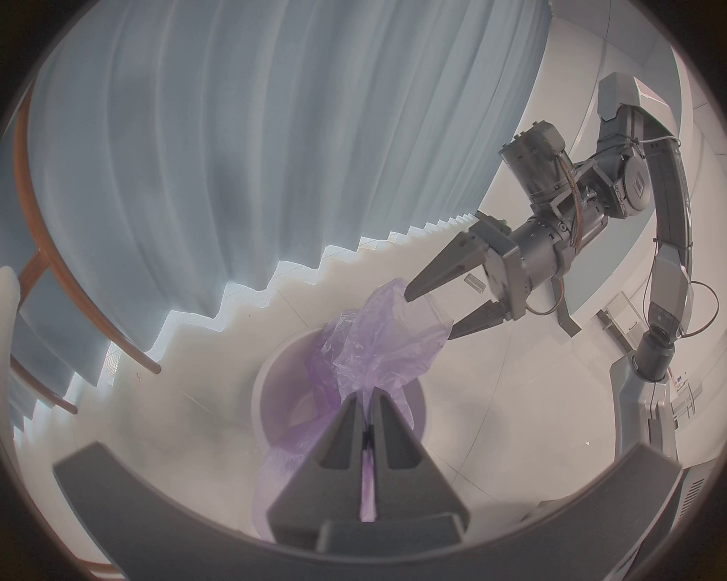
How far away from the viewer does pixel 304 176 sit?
451 mm

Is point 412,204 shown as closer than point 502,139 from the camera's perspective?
Yes

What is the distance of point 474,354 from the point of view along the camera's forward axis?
608mm

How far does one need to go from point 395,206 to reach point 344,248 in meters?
0.299

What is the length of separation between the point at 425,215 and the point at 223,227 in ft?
3.319

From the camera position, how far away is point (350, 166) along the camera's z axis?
558mm

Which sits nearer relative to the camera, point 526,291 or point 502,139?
point 526,291

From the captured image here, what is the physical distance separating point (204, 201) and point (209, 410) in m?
0.454

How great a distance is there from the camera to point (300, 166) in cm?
43.2

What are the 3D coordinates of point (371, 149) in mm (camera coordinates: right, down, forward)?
(24, -439, 525)

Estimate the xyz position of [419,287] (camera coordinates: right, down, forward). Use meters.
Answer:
(0.042, -0.003, 0.146)

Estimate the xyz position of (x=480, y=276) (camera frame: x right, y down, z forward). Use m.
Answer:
(0.647, -0.082, 0.983)

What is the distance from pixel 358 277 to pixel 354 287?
0.181 feet

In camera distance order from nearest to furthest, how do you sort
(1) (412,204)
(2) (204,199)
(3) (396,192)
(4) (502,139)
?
(2) (204,199), (3) (396,192), (1) (412,204), (4) (502,139)

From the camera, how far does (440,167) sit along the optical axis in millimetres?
827

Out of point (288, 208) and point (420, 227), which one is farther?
point (420, 227)

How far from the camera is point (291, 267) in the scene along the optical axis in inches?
26.50

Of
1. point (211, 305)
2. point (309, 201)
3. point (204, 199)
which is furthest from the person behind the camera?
point (309, 201)

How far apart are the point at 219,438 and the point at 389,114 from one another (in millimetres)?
918

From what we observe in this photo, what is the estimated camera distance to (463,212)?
150.1 centimetres

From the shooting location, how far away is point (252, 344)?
0.459 metres

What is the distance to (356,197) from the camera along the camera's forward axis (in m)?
0.636

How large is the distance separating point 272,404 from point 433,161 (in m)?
1.010
